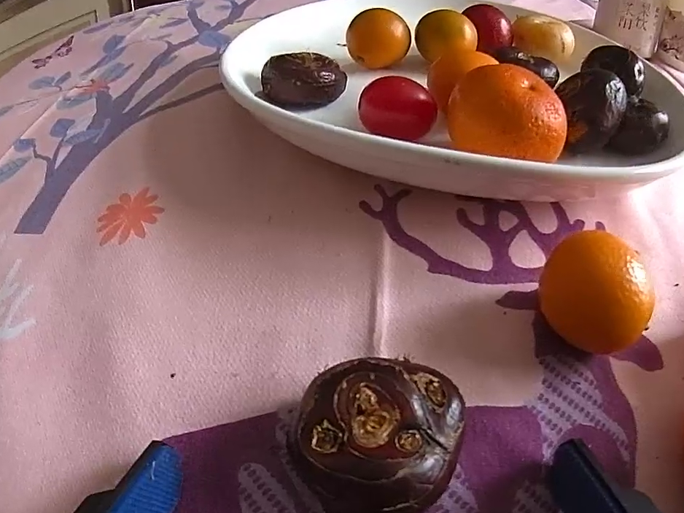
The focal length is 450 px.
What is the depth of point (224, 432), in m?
0.12
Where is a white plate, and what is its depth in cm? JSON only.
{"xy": [333, 133], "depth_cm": 13.6}
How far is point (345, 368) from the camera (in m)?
0.10
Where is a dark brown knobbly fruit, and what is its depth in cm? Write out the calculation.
Pixel: (378, 430)
Edges: (295, 421), (453, 470)
Span in pixels = √((453 − 295)² + (470 − 421)²) = 165 px
True span ≈ 3.7 cm
Depth = focal length × true span ÷ span in pixels = 450 × 3.7 ÷ 165 = 10.1 cm
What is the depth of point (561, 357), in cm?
12.9
